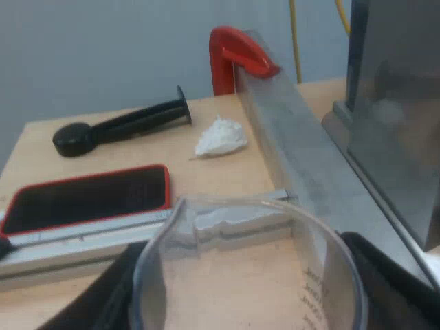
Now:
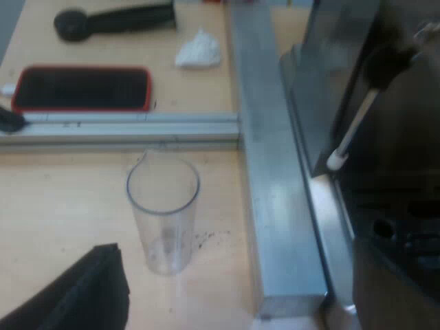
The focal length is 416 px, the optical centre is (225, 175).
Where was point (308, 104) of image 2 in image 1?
[383, 153]
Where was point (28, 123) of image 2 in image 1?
[16, 248]
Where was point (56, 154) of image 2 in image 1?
[54, 285]
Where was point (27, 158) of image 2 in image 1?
[16, 297]
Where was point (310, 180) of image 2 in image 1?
[424, 254]
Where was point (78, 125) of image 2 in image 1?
[81, 240]
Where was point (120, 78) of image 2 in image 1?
[132, 180]
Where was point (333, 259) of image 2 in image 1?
out of view
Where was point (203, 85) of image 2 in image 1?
[233, 172]
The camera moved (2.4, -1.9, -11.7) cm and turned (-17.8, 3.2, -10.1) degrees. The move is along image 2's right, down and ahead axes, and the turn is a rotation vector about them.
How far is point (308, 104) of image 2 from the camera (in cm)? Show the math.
Same point in image 1: (383, 153)
Lens distortion: small
With the camera's turn undone = (383, 153) rotated by (17.8, -3.2, 10.1) degrees = (378, 47)
Parallax in x = 378 - 308 = 70 px
Pixels from centre = 378 - 225 = 153 px
Depth = (focal length × move right - pixels from centre × move ahead) / parallax = (416 × 2.4 - 153 × (-11.7)) / 70 = (998.4 - (-1790.1)) / 70 = 2788.5 / 70 = 39.8 cm
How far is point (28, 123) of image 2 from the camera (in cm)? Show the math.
Same point in image 1: (16, 248)
Lens distortion: small
With the camera's turn undone = (16, 248) rotated by (17.8, -3.2, 10.1) degrees = (-14, 77)
Parallax in y = 77 - 123 = -46 px
Pixels from centre = 77 - 175 = -98 px
Depth = (focal length × move down - pixels from centre × move ahead) / parallax = (416 × (-1.9) - (-98) × (-11.7)) / (-46) = (-790.4 - 1146.6) / (-46) = -1937 / (-46) = 42.1 cm
